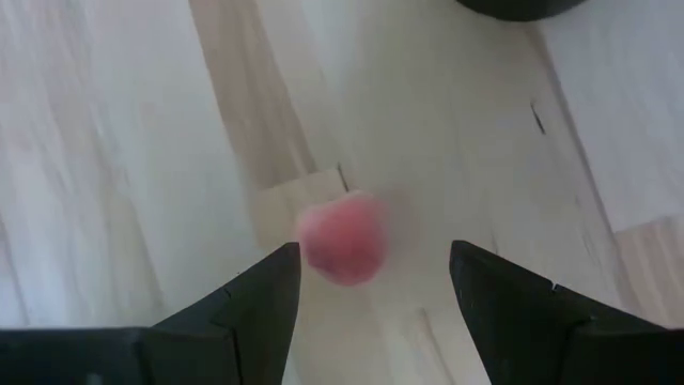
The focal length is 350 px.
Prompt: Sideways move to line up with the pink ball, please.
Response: Left 1.2 cm

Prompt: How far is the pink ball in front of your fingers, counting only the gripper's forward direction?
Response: Approximately 1.9 cm

